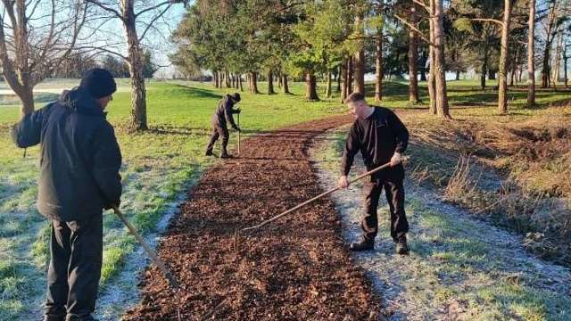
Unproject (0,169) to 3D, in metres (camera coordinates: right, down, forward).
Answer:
(-6.45, 0.21, 11.00)

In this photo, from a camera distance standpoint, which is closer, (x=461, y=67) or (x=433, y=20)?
(x=433, y=20)

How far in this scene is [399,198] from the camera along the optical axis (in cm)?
583

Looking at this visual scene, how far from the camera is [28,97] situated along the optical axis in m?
19.6

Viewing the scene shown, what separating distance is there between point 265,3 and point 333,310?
91.5ft

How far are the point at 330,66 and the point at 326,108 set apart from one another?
3.54 metres

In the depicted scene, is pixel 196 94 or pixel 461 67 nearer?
pixel 196 94

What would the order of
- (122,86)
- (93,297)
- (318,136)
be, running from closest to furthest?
(93,297), (318,136), (122,86)

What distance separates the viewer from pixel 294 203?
8227 mm

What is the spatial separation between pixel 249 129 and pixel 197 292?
13205 millimetres

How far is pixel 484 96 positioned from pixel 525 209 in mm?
27498

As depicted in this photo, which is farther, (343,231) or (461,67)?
(461,67)

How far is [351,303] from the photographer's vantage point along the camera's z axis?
474cm

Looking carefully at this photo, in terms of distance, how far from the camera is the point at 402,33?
23.5 m

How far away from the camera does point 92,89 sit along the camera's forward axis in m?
3.98

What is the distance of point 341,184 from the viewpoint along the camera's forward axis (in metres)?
5.96

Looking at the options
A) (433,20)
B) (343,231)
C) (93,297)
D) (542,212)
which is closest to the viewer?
(93,297)

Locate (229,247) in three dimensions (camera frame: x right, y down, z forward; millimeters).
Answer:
(-712, 1110, 6207)

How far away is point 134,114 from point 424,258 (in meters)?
13.6

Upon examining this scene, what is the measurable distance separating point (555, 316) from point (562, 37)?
50.4 m

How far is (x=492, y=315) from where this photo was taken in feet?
14.8

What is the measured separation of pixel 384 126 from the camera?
5.75 metres

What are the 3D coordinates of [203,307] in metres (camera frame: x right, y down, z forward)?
(-0.78, 1.40, 4.64)
